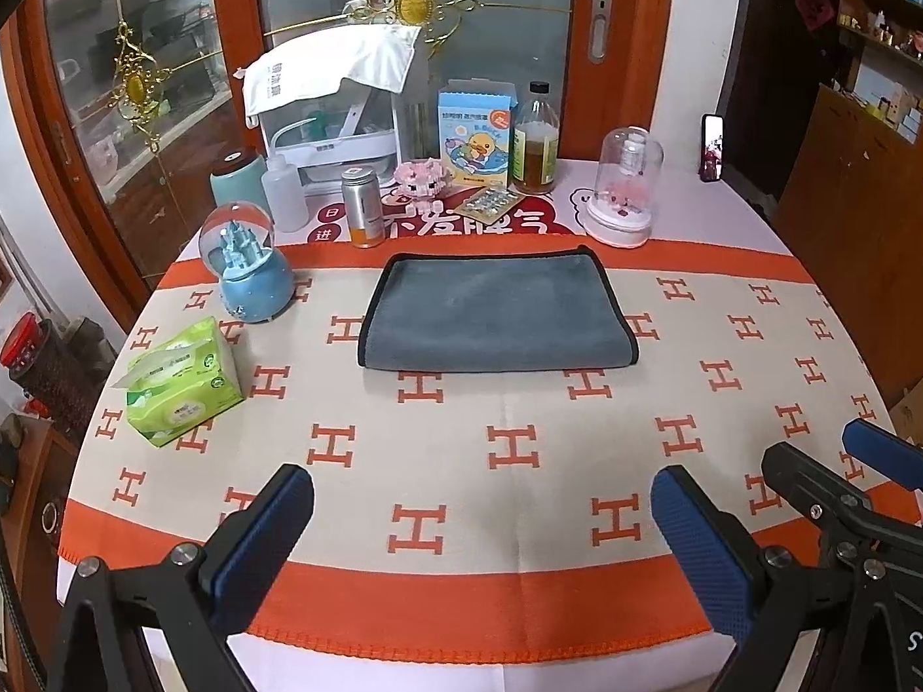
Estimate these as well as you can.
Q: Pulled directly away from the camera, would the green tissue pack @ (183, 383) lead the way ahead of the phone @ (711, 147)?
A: no
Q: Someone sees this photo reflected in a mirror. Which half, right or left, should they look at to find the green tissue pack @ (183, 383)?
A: right
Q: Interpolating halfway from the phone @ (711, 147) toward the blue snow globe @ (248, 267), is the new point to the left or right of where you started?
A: left
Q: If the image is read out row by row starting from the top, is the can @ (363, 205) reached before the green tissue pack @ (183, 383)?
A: yes
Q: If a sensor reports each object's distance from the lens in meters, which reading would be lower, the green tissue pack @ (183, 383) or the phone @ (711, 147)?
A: the green tissue pack
